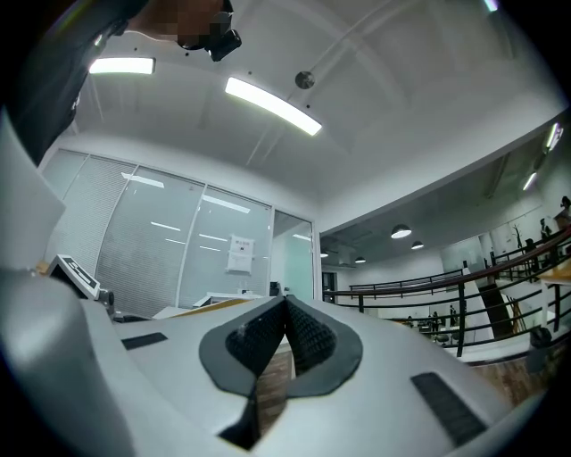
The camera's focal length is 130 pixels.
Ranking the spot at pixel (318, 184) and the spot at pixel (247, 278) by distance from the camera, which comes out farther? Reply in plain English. Between the spot at pixel (318, 184) and the spot at pixel (247, 278), the more distant from the lens is the spot at pixel (318, 184).
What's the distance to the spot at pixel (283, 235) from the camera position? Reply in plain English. From the lens, the spot at pixel (283, 235) is about 2.50 m away.
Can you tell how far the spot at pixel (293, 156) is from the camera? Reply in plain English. The distance between the lens and the spot at pixel (293, 156) is 2.64 m.
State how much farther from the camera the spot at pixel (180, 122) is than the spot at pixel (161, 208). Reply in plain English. The difference in camera distance, the spot at pixel (180, 122) minus the spot at pixel (161, 208), is 0.37 m.
